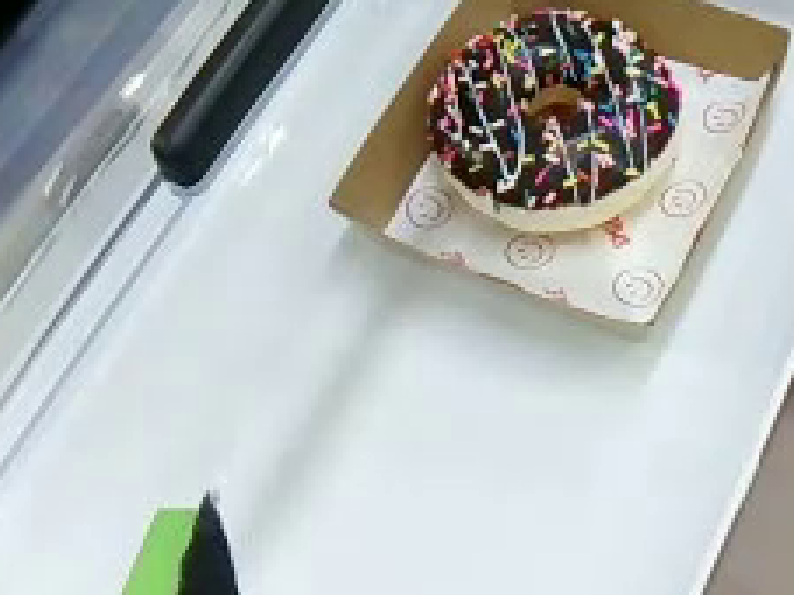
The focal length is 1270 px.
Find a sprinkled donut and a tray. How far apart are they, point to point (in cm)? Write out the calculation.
Sprinkled donut: at (554, 120), depth ~ 46.4 cm
Tray: at (477, 544), depth ~ 40.6 cm
Offset across the image ~ 14.3 cm
Depth offset = 46.4 - 40.6 = 5.8 cm
Total distance = sqrt(offset across the image**2 + depth offset**2) = sqrt(14.3**2 + 5.8**2) = 15.4 cm
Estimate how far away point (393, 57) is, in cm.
53.5
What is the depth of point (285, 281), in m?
0.476
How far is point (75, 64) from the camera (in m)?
0.319
